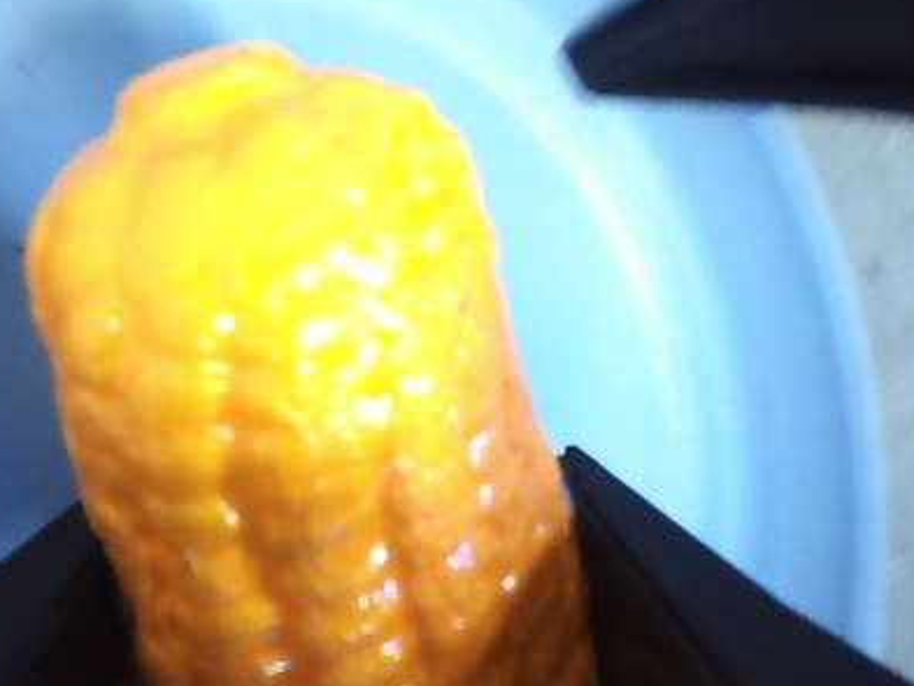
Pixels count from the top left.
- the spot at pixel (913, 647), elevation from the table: 0 cm
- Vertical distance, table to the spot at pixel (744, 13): 15 cm
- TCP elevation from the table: 14 cm
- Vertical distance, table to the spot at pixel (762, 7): 16 cm
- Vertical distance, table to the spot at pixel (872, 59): 17 cm
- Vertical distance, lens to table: 26 cm
